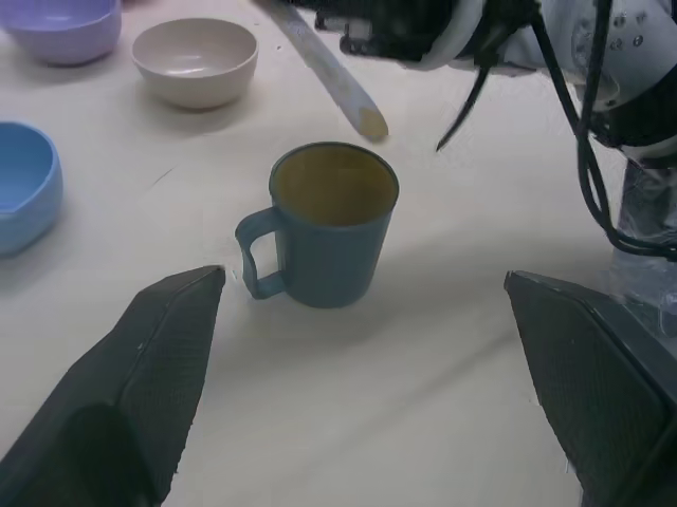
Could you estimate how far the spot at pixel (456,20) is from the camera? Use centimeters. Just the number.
15.6

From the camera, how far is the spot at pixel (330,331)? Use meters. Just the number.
0.296

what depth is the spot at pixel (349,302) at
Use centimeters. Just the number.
30.6

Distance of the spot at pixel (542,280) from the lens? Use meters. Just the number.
0.090

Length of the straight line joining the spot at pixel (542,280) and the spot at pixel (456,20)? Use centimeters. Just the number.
11.5

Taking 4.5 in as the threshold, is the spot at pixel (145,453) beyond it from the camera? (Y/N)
N.

